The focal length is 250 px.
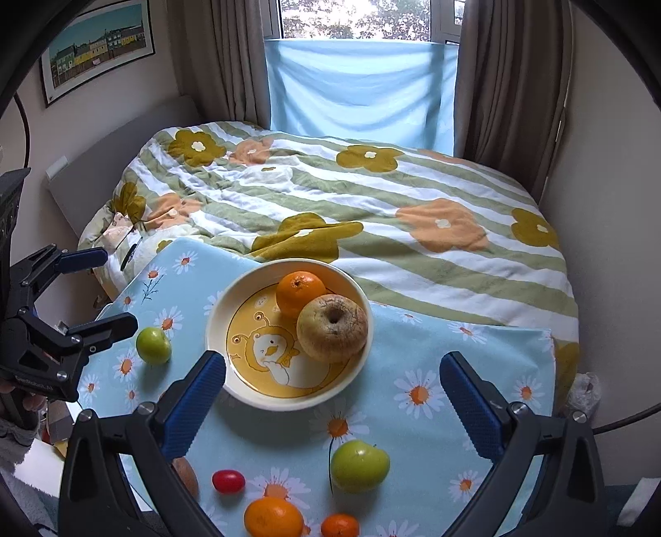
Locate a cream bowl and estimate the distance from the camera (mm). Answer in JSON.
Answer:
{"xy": [215, 331], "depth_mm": 286}

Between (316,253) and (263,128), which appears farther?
(263,128)

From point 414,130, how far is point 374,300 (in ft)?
3.771

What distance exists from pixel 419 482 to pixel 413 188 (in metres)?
0.844

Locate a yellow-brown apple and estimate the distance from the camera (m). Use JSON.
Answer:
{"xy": [331, 327], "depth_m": 0.238}

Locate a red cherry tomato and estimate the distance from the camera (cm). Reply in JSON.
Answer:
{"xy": [228, 481], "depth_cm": 17.7}

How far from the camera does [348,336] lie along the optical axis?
233 mm

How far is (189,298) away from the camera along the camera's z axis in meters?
0.352

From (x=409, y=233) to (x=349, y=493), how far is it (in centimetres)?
61.4

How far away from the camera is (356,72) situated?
102.1cm

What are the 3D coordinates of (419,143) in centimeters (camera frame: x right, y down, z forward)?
(50.2, -78.8, 122.6)

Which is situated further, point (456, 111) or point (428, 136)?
point (428, 136)

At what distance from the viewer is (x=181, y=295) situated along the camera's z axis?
357 millimetres

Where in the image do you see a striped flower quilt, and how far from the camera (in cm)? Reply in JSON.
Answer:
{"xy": [372, 198], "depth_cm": 78.1}

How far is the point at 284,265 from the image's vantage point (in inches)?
13.35

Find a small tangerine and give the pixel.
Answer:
[340, 526]

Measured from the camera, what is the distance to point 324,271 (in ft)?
1.086

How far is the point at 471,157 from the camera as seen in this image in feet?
3.536

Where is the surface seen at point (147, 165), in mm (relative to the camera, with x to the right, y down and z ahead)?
(-866, -549, 865)

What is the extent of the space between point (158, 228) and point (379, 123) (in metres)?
1.235

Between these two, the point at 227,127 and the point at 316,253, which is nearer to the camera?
the point at 316,253

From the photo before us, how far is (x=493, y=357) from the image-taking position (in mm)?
267
